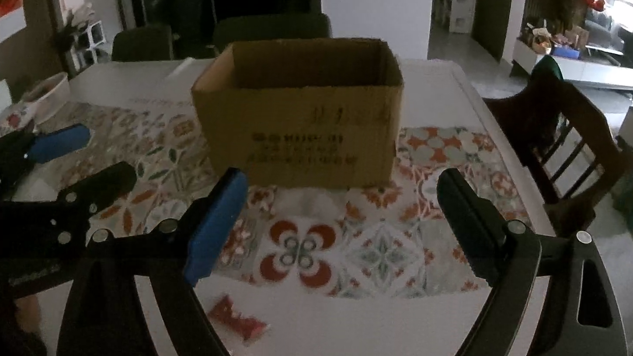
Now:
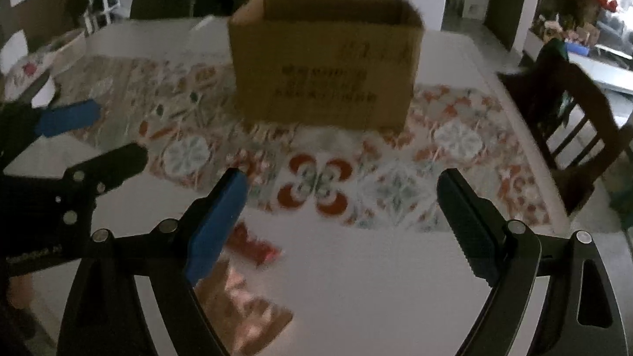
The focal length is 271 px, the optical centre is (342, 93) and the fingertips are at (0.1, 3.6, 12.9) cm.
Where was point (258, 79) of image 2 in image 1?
[229, 146]
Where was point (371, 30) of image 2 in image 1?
[345, 93]
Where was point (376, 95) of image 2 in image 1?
[355, 157]
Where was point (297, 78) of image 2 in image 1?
[270, 145]
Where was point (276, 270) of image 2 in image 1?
[263, 344]
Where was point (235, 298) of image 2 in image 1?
out of view
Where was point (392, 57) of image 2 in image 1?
[369, 119]
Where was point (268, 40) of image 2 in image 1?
[234, 108]
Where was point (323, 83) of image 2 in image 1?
[298, 148]
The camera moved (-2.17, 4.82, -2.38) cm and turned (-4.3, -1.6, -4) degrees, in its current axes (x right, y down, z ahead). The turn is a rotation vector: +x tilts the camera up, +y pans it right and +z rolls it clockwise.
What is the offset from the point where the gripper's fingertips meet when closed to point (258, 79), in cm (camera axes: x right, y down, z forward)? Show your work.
Match in image 1: (229, 146)
Lens distortion: too large to triangulate
Estimated depth: about 32.5 cm
Right of the camera: about -10.5 cm
Down from the camera: about -1.8 cm
Offset = (right, down, depth) - fingertips = (-10.5, -1.8, 32.5) - (0.1, 3.6, 12.9) = (-10.6, -5.4, 19.6) cm
Would the fingertips close on that exact spot? no
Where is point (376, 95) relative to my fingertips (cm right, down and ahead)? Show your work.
Match in image 1: (355, 157)
Lens distortion: small
Without the rotation = (355, 157) rotated by (4.3, 1.6, 4) degrees = (359, 137)
Parallax in y = 137 - 95 = 42 px
Pixels from centre = 137 - 93 = 44 px
Depth = (focal length * move down - pixels from centre * move ahead) / parallax = (271 * 4.82 - 44 * (-2.38)) / 42 = (1306.22 - (-104.72)) / 42 = 1410.94 / 42 = 33.6 cm
Right of the camera: about 4.2 cm
Down from the camera: about 0.1 cm
Offset = (right, down, depth) - fingertips = (4.2, 0.1, 33.6) - (0.1, 3.6, 12.9) = (4.1, -3.5, 20.7) cm
Would the fingertips close on that exact spot? no
